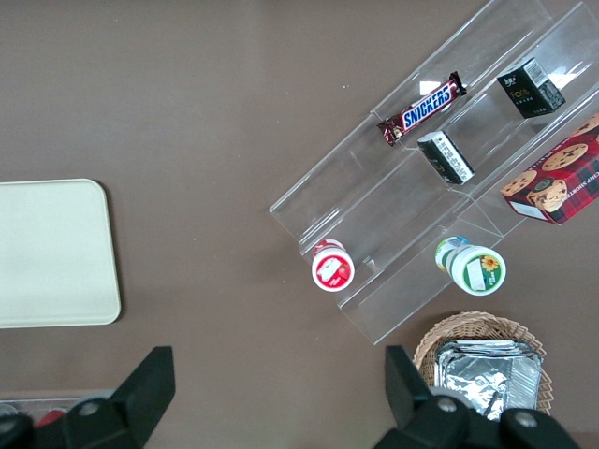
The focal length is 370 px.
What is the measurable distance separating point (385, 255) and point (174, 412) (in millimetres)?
487

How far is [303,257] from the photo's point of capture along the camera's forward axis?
0.62 metres

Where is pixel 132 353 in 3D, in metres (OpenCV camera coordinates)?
(-0.311, 0.237, 0.672)

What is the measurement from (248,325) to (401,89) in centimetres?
46.3

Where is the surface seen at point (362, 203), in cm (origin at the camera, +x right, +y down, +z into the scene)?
(9.4, -3.0, 60.8)

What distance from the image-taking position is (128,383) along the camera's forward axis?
114 millimetres

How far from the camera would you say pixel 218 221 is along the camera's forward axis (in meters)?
0.61

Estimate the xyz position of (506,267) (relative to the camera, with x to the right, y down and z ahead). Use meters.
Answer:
(0.335, 0.077, 0.621)

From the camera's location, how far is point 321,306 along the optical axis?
0.64m

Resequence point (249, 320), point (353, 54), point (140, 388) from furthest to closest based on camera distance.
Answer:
point (249, 320) → point (353, 54) → point (140, 388)

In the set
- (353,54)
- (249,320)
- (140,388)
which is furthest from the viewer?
(249,320)

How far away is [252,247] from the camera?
2.040ft

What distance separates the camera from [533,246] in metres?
0.62

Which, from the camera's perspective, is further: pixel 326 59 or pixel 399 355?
pixel 326 59

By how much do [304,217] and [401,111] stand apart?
22.2cm

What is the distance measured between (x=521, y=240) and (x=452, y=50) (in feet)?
1.06

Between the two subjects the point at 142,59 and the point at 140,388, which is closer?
the point at 140,388

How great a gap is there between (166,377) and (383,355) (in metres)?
0.61

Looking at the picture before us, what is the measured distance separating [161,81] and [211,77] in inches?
3.13

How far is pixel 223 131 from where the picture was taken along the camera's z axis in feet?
1.94

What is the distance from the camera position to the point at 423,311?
0.64 m

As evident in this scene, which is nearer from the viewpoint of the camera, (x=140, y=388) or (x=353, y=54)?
(x=140, y=388)

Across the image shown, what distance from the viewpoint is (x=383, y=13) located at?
561mm
